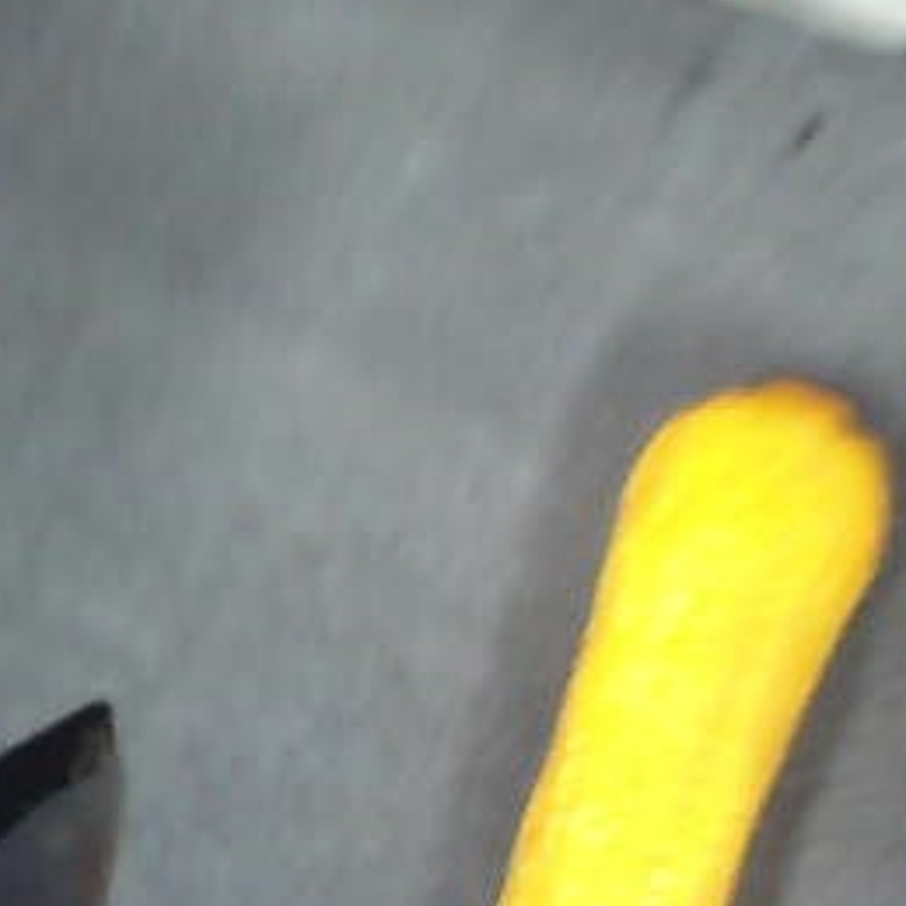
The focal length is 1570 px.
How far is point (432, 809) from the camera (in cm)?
28.3
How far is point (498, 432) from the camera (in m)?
0.296
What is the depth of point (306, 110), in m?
0.314
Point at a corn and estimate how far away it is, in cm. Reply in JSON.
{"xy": [757, 508], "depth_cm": 26.3}
